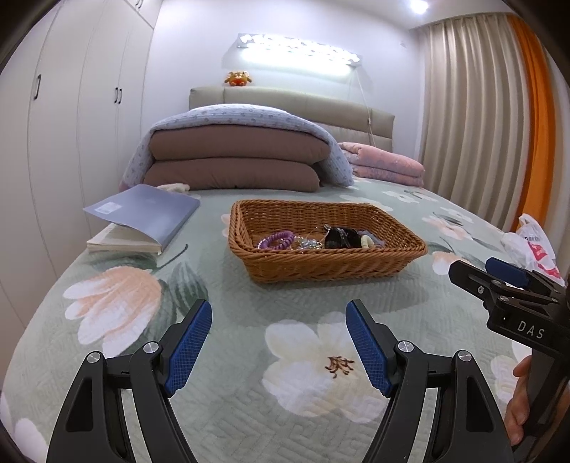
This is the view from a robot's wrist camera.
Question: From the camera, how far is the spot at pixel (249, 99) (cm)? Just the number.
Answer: 146.3

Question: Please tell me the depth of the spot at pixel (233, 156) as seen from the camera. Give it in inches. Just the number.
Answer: 26.4

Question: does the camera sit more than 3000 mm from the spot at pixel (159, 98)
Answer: no

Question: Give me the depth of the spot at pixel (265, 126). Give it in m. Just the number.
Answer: 0.666

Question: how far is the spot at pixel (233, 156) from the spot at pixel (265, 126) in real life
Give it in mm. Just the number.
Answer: 148

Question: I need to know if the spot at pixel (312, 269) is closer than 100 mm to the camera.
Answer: no

